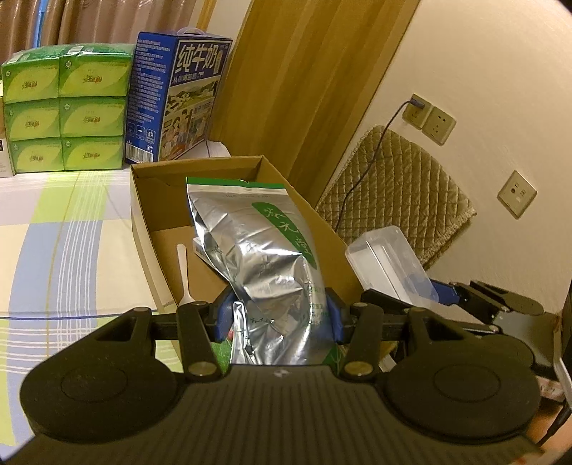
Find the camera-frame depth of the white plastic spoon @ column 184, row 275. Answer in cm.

35.5 centimetres

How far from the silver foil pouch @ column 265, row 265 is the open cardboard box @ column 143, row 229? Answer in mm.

175 millimetres

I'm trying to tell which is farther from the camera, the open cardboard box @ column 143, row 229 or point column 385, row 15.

Point column 385, row 15

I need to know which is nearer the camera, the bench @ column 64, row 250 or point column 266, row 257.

Point column 266, row 257

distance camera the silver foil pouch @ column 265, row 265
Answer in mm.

133 millimetres

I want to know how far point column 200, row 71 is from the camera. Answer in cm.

44.6 centimetres

